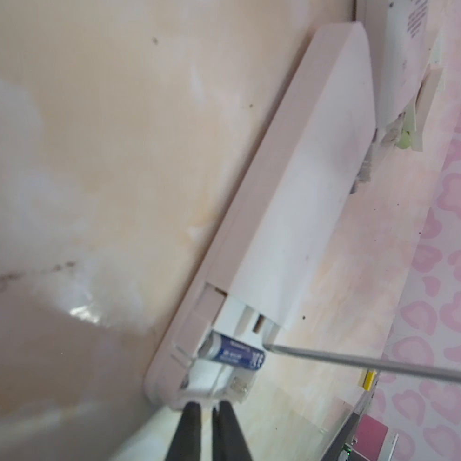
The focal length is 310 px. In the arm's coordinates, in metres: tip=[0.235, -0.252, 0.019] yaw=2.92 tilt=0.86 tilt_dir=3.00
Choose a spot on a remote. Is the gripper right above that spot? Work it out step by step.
Remote: pixel (293, 180)
Going straight down, the gripper lands at: (171, 396)
Gap right in the picture ≈ 0.039 m
Gap up in the picture ≈ 0.062 m
Picture right, in the arm's axes = (cos(yaw), sin(yaw)) = (cos(2.92), sin(2.92)) = (-0.976, 0.220)
Picture up, in the arm's axes = (-sin(yaw), cos(yaw)) = (-0.220, -0.976)
Move = gap right × picture right + gap up × picture up = 0.039 × (-0.976, 0.220) + 0.062 × (-0.220, -0.976) = (-0.052, -0.052) m
Target = tip + move = (0.235, -0.252) + (-0.052, -0.052) = (0.183, -0.304) m
Distance to move = √((-0.052)² + (-0.052)²) = 0.074 m
Lined up (within 0.02 m)? 0.074 ≥ 0.02, so no
